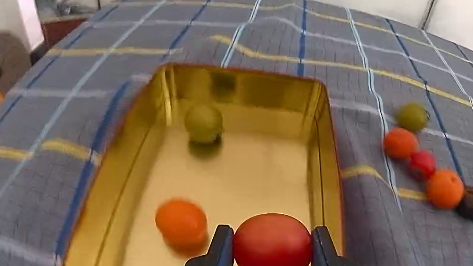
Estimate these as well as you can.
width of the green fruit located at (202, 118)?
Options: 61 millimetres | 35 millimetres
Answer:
35 millimetres
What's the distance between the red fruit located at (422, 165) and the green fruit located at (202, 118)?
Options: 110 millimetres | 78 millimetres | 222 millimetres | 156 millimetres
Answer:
222 millimetres
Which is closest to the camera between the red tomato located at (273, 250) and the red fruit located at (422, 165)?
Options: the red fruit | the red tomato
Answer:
the red tomato
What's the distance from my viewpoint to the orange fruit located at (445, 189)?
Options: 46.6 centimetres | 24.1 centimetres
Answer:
24.1 centimetres
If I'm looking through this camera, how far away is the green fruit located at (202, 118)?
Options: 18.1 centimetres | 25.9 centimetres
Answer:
25.9 centimetres
